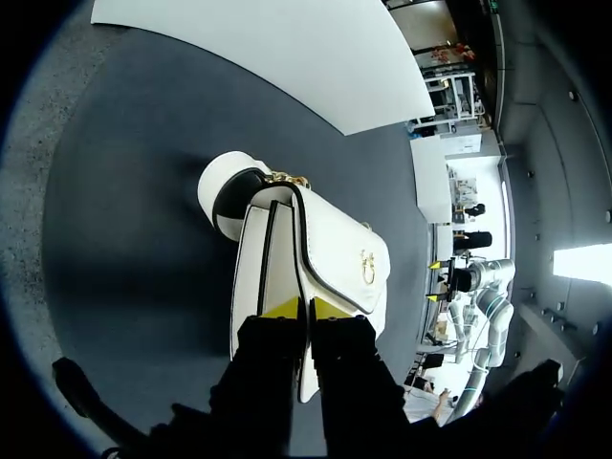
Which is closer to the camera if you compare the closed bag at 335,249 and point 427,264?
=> the closed bag at 335,249
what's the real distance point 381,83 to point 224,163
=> 17.8 cm
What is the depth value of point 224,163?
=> 11.5 cm
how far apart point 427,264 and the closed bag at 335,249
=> 111.2 cm
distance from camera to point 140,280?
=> 9.6 cm
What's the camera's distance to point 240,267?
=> 12.7 cm
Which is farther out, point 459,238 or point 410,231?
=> point 459,238
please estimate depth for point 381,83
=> 16.3 cm
